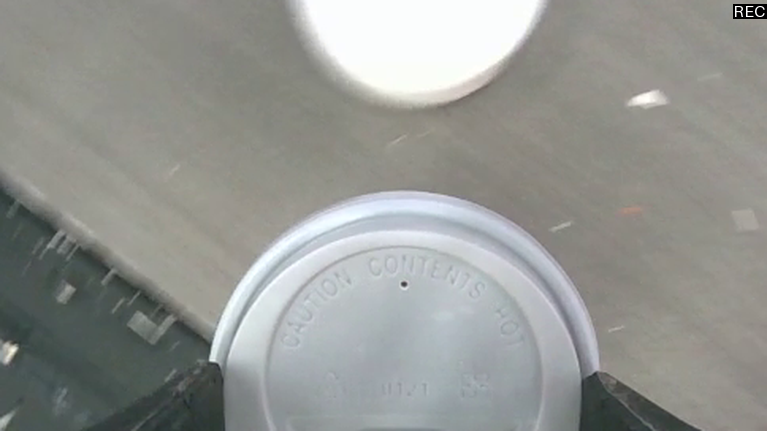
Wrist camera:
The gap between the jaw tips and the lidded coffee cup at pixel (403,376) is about 0.3 in.
